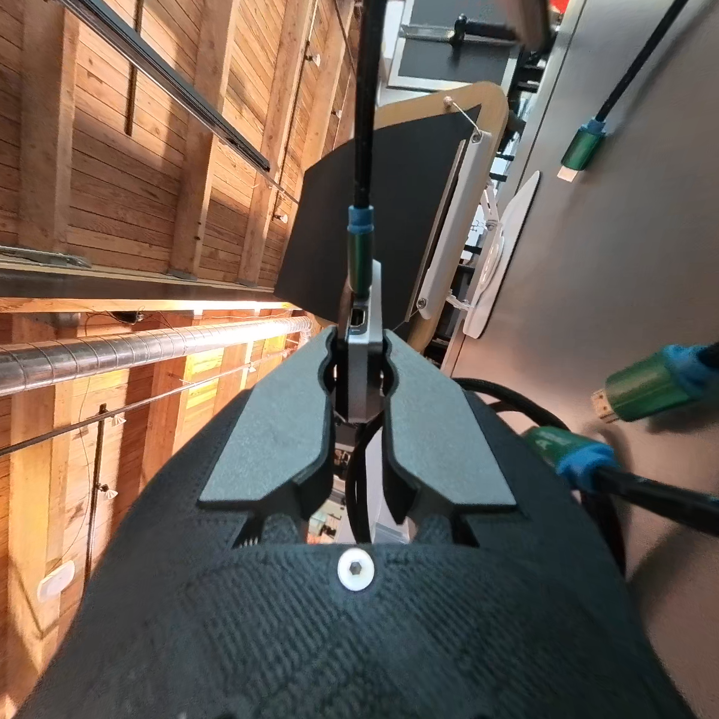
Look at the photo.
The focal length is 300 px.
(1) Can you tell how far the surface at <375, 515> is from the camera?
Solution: 233mm
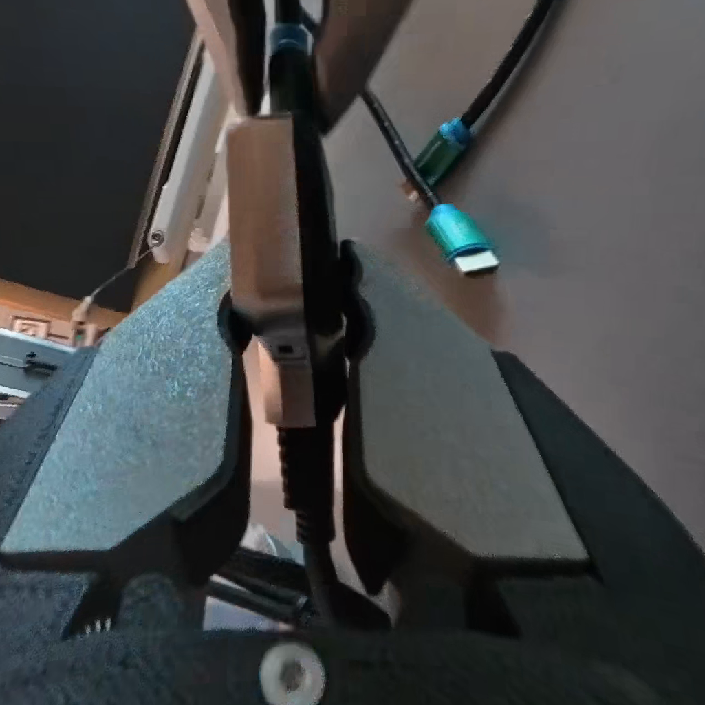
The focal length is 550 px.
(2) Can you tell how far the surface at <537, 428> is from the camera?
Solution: 84mm
